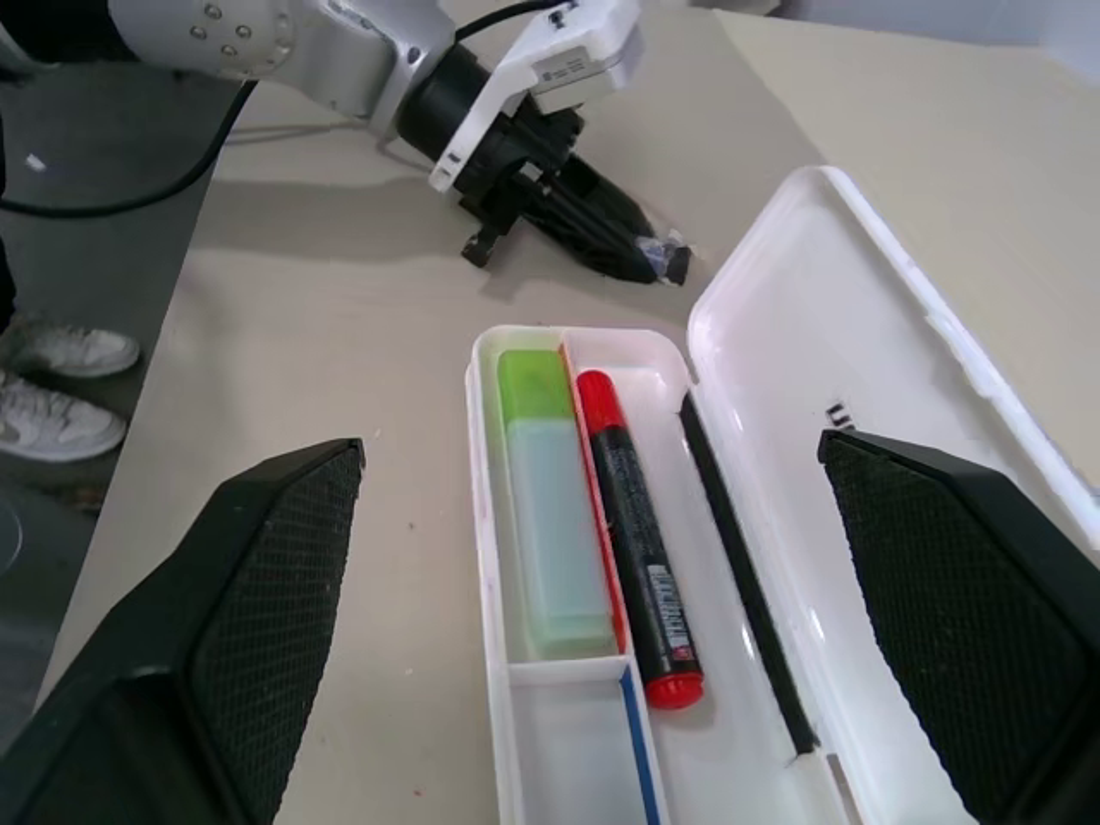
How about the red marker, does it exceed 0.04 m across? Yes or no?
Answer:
No.
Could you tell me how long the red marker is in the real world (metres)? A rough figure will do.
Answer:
0.12 m.
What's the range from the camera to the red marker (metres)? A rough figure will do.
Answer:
0.19 m.
